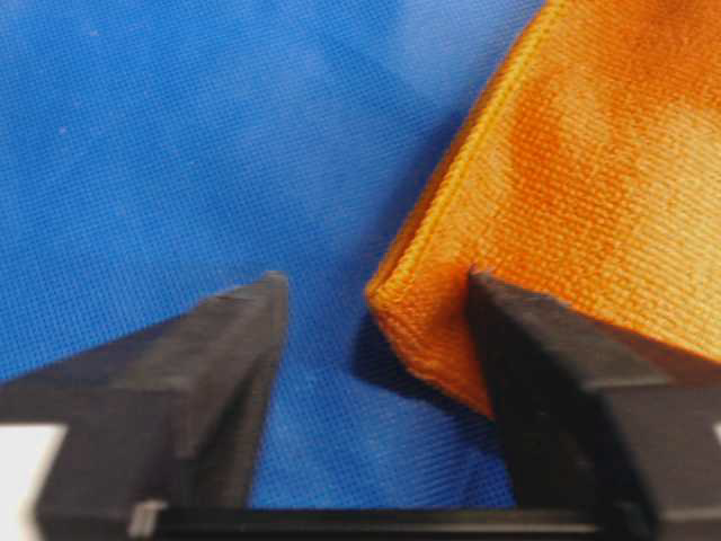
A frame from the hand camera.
> Estimate depth: point column 581, row 88. Answer in meters.
approximately 0.168m
> Determine whether point column 377, row 89 is located at a distance greater than 0.34m from the camera.
no
> Say how far point column 706, row 145 is from point column 263, row 157. Answer in meters.
approximately 0.103m
> Point column 662, row 52 from point column 581, row 88, distance (meters)?
approximately 0.023m
